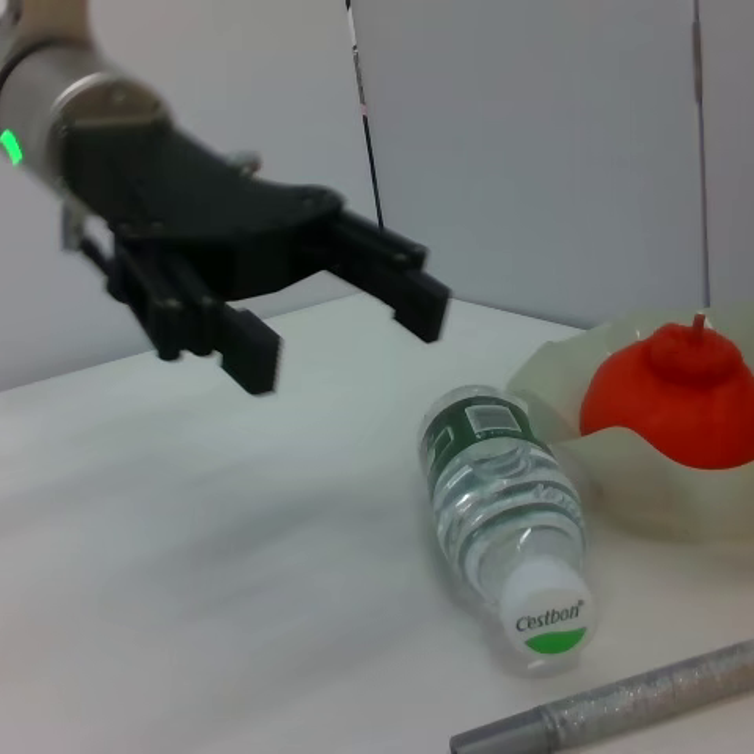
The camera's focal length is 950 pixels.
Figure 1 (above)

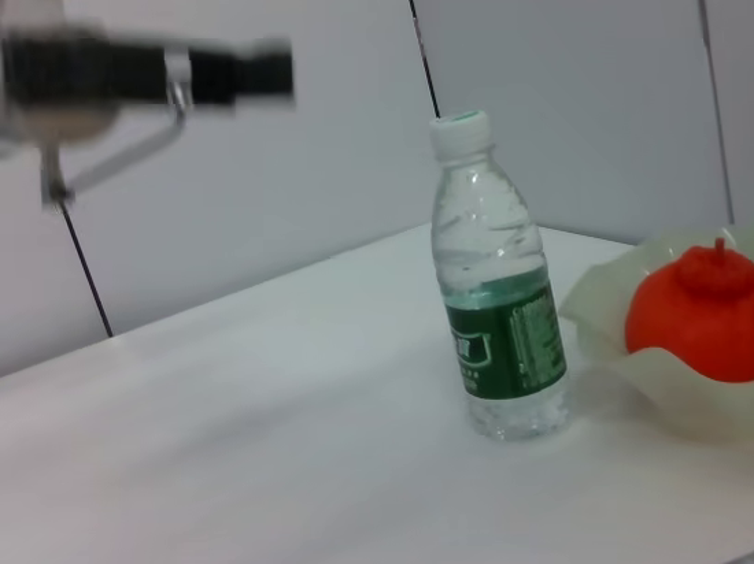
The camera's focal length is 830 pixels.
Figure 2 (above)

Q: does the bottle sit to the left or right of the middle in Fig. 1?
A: Right
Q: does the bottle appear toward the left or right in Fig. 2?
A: Right
